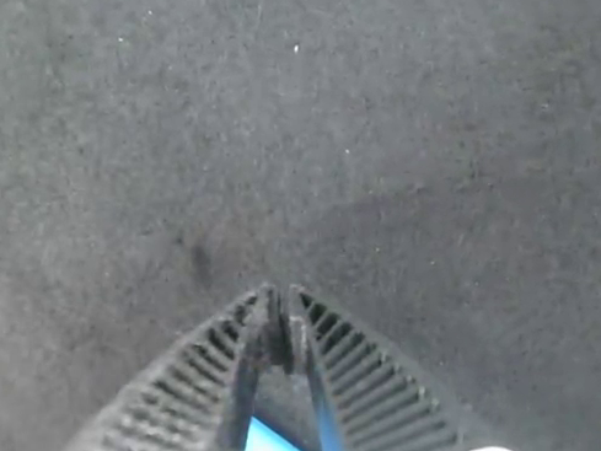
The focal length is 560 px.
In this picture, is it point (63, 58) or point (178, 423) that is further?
point (63, 58)

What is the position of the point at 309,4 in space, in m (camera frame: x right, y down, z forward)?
(0.002, -0.061, 0.154)

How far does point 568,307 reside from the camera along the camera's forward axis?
0.15 meters

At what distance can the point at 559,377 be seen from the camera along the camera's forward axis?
14.6cm

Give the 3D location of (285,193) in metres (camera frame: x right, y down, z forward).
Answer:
(-0.004, -0.009, 0.152)

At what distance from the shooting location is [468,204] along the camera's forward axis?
149 millimetres

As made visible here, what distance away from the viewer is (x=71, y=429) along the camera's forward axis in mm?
154

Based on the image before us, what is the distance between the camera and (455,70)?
0.15 meters

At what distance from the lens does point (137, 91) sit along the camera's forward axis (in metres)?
0.16

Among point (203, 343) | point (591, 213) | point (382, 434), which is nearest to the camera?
point (382, 434)

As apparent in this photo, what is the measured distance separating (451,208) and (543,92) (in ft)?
0.13

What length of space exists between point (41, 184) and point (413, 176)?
0.10 m

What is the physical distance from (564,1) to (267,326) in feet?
0.39

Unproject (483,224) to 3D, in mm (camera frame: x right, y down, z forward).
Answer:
(49, 0, 149)

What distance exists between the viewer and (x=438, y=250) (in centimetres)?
14.9

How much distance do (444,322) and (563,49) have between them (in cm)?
8.0

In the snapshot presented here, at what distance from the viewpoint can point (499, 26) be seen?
0.492ft

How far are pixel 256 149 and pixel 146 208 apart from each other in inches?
1.34

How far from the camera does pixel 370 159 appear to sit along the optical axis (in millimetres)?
151

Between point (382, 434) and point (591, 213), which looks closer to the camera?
point (382, 434)

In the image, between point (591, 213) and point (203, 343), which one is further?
point (591, 213)

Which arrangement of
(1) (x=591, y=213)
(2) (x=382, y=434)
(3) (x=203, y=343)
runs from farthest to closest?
(1) (x=591, y=213)
(3) (x=203, y=343)
(2) (x=382, y=434)

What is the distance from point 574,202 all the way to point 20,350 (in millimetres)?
155
